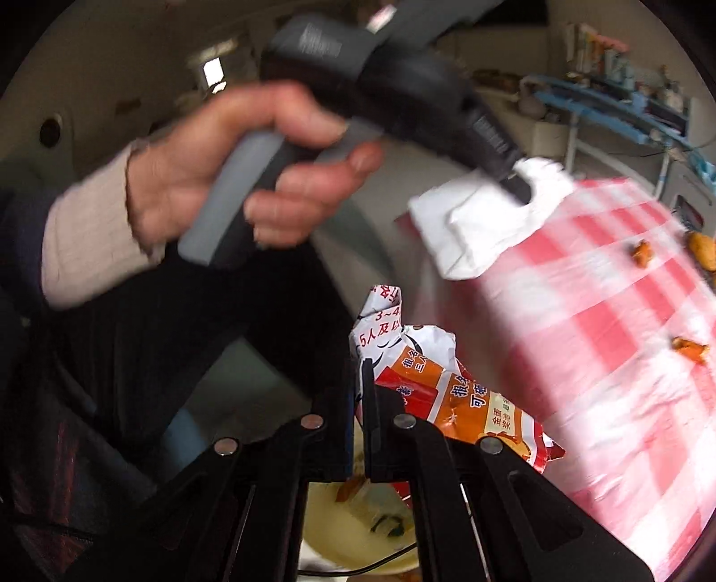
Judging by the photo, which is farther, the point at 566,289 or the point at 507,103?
the point at 507,103

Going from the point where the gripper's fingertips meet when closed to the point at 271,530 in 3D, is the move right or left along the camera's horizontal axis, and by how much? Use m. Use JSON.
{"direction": "left", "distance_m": 0.019}

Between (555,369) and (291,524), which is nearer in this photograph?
(291,524)

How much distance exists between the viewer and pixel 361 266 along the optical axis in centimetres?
49.3

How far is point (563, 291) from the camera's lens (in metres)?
0.19

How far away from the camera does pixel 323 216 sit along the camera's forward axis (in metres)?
0.13

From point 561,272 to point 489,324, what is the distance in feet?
0.31

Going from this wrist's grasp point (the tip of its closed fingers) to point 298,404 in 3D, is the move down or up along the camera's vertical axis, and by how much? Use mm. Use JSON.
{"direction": "down", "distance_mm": 211}

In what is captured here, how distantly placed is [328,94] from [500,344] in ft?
0.61

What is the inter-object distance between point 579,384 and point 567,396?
0.60 inches

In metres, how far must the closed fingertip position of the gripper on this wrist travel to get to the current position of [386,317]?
0.04

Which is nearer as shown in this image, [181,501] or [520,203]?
[181,501]

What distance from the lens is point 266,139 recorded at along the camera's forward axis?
0.10 meters

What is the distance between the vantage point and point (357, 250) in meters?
0.49

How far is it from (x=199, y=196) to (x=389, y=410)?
0.410 ft

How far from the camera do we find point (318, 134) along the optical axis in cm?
8.7

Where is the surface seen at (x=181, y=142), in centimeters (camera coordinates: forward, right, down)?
(8.6, -7.7, -6.8)

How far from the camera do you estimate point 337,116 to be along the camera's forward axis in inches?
3.37

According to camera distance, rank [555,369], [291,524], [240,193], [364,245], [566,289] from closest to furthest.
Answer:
1. [291,524]
2. [240,193]
3. [555,369]
4. [566,289]
5. [364,245]

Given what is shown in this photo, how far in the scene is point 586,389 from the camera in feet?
0.43

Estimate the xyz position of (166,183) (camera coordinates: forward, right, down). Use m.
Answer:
(0.101, -0.093, -0.057)

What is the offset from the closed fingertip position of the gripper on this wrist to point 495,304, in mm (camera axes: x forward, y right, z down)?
(62, 104, -34)

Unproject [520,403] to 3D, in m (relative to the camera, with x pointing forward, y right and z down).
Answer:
(0.162, 0.116, 0.073)

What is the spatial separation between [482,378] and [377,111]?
0.23 m

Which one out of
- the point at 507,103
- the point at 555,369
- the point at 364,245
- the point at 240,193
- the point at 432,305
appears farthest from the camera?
the point at 507,103

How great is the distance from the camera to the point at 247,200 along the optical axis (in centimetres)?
11.2

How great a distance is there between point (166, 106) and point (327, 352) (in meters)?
3.10
